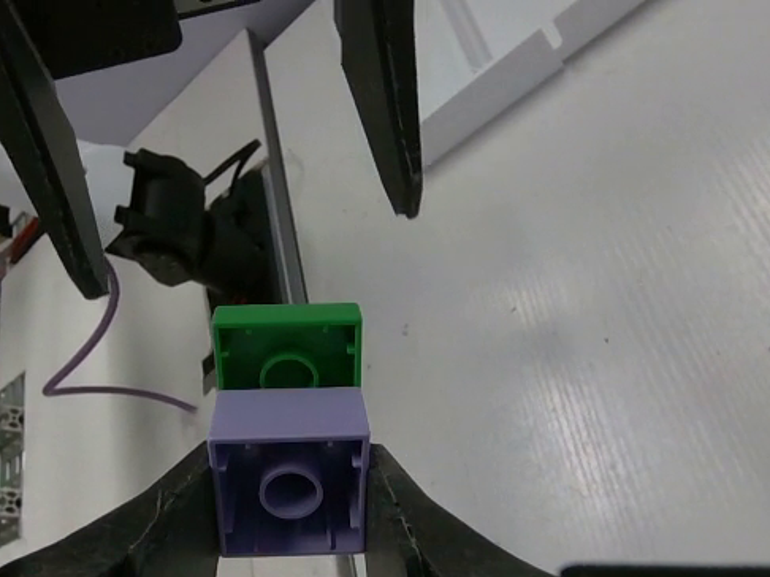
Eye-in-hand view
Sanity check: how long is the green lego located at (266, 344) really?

3.2 centimeters

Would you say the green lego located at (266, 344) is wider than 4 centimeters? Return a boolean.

false

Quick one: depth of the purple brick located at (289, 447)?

12.7 centimeters

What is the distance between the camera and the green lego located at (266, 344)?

13.5 centimeters

